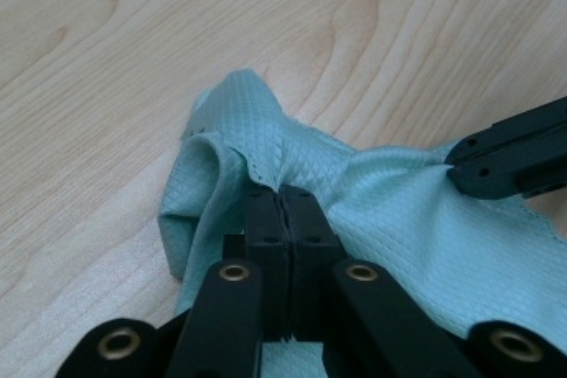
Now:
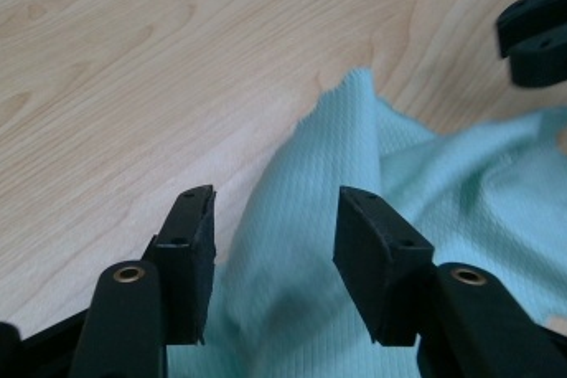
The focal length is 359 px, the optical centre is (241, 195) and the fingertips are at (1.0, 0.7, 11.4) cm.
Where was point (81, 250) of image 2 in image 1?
out of view
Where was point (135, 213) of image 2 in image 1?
[34, 273]
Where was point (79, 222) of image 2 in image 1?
out of view
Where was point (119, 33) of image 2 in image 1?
[25, 40]
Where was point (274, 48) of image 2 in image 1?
[213, 43]
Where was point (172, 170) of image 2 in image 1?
[82, 211]
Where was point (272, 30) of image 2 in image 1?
[211, 20]
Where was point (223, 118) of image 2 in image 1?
[148, 137]
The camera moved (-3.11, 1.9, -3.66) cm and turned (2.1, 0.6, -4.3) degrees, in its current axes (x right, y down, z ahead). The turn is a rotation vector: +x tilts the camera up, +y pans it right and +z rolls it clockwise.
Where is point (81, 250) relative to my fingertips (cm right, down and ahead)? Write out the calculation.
In image 1: out of view, so can't triangulate
Depth ~ 15.7 cm
Right of the camera = (x - centre x) * depth / focal length = (81 - 241) * 15.7 / 359 = -7.0 cm
Down from the camera = (y - centre y) * depth / focal length = (250 - 195) * 15.7 / 359 = 2.4 cm
Offset = (right, down, depth) - fingertips = (-7.0, 2.4, 15.7) - (1.0, 0.7, 11.4) = (-8.0, 1.7, 4.3) cm
Between the fingers? no
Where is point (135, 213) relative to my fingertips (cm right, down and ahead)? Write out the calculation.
In image 1: (34, 273)
Lens distortion: small
Corrected for the turn = (34, 273) rotated by (-2.1, -0.6, 4.3) degrees = (21, 271)
Shift in x = 21 - 135 = -114 px
Pixels from centre = 21 - 241 = -220 px
Depth = (focal length * move right - pixels from centre * move ahead) / shift = (359 * (-3.11) - (-220) * (-3.66)) / (-114) = (-1116.49 - 805.2) / (-114) = -1921.69 / (-114) = 16.9 cm
Right of the camera = (x - centre x) * depth / focal length = (135 - 241) * 16.9 / 359 = -5.0 cm
Down from the camera = (y - centre y) * depth / focal length = (213 - 195) * 16.9 / 359 = 0.8 cm
Offset = (right, down, depth) - fingertips = (-5.0, 0.8, 16.9) - (1.0, 0.7, 11.4) = (-6.0, 0.1, 5.5) cm
Between the fingers? no
